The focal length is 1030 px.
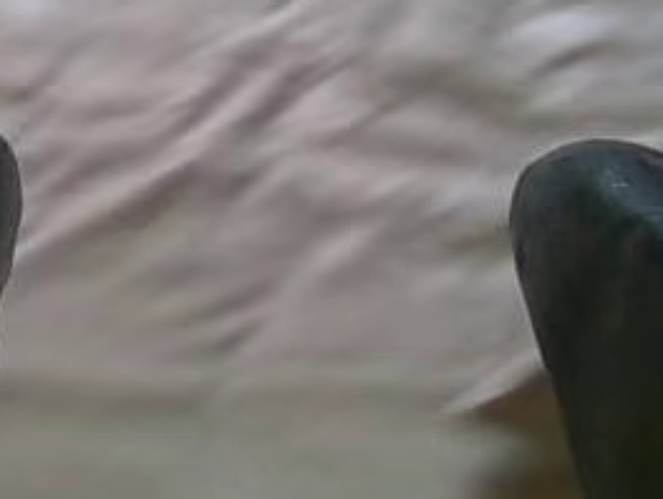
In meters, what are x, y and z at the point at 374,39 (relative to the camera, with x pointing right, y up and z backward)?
(0.028, 0.138, -0.668)

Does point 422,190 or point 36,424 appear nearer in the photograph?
point 36,424

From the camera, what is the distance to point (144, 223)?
547mm

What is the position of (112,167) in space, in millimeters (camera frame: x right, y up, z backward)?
(-125, 46, -570)

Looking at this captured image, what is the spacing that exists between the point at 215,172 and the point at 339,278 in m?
0.098

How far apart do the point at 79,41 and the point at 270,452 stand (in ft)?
1.022

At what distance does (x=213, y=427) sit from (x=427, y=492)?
0.323 ft

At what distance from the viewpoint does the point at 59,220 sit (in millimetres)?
542

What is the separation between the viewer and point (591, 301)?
9.2cm

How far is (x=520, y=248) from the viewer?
10.9cm

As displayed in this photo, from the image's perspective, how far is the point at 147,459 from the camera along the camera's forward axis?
46.1cm

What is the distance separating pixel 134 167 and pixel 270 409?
169 millimetres

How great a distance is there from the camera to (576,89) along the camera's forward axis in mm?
659

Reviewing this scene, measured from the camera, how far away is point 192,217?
0.553 metres

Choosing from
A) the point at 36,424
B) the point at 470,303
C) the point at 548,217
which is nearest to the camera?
the point at 548,217

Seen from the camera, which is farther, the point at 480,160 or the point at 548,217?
the point at 480,160

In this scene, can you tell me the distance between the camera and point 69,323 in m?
0.502

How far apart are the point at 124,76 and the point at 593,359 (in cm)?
56.3

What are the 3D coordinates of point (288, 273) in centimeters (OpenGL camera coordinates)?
(-2.3, -1.2, -53.7)

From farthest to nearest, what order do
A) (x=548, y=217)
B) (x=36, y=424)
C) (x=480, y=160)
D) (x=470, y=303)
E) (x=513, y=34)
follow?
(x=513, y=34) → (x=480, y=160) → (x=470, y=303) → (x=36, y=424) → (x=548, y=217)

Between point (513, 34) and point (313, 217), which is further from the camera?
point (513, 34)

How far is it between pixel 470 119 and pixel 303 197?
0.123 m

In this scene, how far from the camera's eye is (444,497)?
46.7cm
